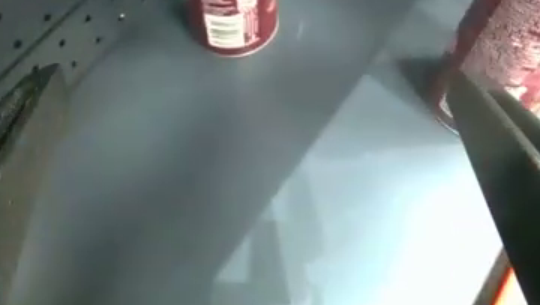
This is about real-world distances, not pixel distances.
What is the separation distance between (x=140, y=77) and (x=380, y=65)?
0.555ft

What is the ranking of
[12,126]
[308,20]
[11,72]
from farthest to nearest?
[308,20] > [11,72] > [12,126]

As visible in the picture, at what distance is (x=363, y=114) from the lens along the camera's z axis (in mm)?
339

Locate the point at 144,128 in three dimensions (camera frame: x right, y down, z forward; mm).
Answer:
(-82, -16, 316)

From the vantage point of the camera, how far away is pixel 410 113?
341 mm

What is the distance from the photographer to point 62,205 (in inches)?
11.40

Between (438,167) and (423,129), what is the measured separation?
0.027m

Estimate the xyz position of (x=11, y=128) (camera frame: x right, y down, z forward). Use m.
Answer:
(-0.053, -0.005, 0.095)

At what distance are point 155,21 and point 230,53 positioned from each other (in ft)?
0.205

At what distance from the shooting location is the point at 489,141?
0.370 feet

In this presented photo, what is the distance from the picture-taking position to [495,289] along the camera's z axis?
29.4 centimetres

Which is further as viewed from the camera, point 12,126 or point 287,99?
point 287,99

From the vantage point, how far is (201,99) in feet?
1.086

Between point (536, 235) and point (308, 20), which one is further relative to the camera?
point (308, 20)

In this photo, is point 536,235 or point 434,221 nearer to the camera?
point 536,235

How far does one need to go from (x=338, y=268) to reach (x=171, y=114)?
0.460 ft

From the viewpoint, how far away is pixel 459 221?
0.309 meters

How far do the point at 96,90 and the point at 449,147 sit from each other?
0.234 meters

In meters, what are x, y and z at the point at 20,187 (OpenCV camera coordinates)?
(-0.050, 0.007, 0.094)

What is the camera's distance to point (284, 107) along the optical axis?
337 mm

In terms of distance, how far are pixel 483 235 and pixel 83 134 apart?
250mm

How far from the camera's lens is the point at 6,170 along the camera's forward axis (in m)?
0.088

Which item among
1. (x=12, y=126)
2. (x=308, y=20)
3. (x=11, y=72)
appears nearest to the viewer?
(x=12, y=126)
